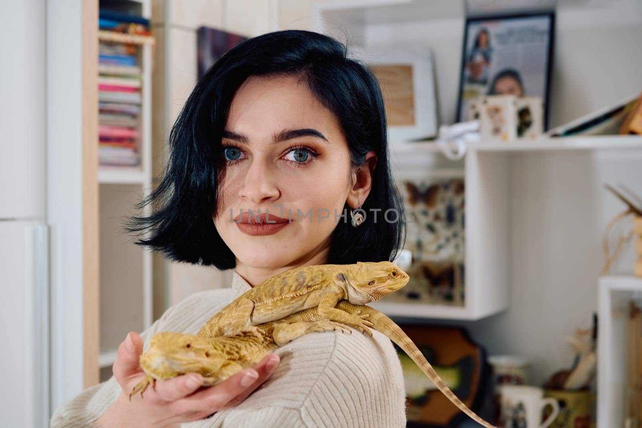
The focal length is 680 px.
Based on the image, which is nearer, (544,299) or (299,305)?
(299,305)

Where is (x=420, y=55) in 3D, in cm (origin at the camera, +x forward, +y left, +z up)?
(223, -33, 52)

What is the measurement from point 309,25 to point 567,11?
2.63ft

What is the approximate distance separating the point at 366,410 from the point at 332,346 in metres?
0.08

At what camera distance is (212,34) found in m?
2.07

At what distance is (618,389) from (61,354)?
141 centimetres

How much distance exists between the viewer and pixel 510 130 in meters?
1.92

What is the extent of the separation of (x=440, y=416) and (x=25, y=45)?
4.88 feet

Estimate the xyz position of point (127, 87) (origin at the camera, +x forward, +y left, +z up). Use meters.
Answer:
(1.87, 0.53, 0.35)

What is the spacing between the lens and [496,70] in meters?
2.13

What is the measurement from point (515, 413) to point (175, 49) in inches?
57.2

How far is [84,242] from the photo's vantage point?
144 centimetres

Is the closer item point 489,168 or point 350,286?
point 350,286

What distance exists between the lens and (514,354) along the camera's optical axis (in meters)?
2.23

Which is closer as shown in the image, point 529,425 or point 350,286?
point 350,286

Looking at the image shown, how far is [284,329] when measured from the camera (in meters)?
0.66

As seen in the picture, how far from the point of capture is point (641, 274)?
1.77 meters

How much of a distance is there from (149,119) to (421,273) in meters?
0.91

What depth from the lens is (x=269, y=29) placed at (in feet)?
7.68

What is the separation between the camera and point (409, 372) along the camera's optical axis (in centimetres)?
204

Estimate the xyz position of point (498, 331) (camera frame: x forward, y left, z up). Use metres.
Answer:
(2.25, -0.59, -0.39)
